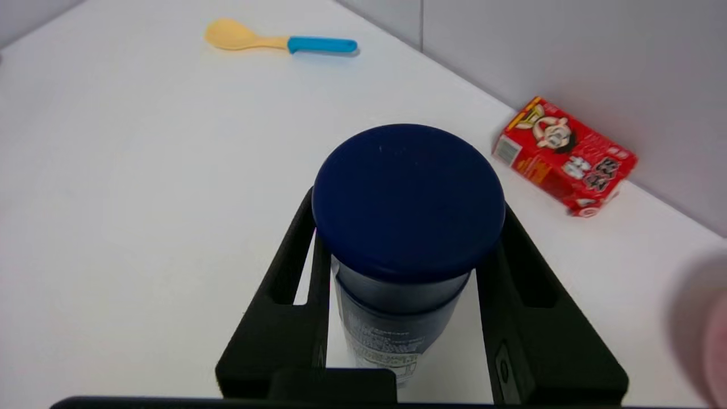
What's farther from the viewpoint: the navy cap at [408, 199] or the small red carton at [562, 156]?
small red carton
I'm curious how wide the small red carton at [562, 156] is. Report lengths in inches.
2.4
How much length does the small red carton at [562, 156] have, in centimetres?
9.6
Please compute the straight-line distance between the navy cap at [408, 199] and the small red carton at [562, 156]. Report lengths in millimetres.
225
